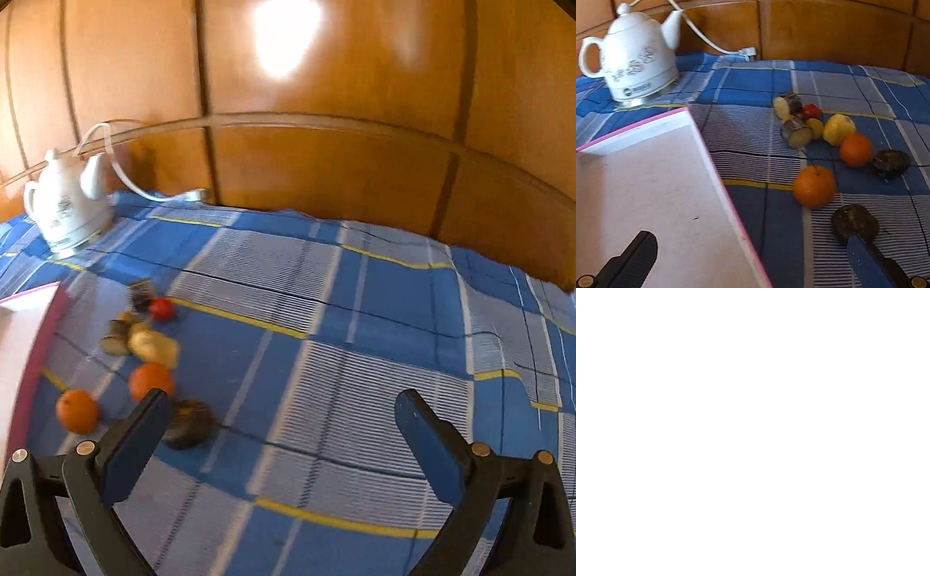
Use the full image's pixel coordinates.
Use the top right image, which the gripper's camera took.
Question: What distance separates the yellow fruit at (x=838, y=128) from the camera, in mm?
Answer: about 260 mm

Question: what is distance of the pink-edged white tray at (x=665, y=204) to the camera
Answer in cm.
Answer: about 22 cm

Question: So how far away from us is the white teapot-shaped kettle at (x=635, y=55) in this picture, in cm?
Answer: about 34 cm

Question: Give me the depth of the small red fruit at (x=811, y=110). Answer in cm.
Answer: about 32 cm

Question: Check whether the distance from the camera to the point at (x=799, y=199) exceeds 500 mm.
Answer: no

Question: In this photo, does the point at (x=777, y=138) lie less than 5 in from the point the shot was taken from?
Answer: no

